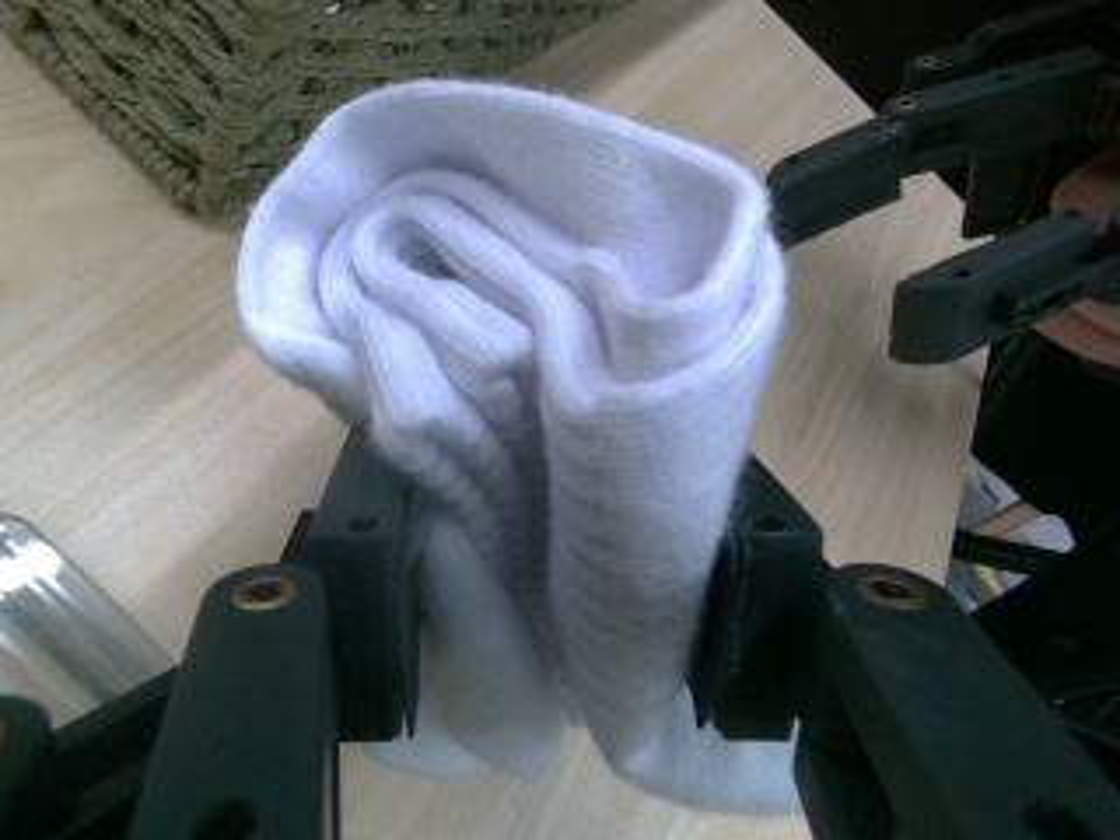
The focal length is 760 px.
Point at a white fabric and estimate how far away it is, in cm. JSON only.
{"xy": [509, 278], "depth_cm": 7.8}
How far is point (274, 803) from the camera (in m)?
0.047
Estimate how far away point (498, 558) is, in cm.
8.8
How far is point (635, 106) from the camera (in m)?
0.296
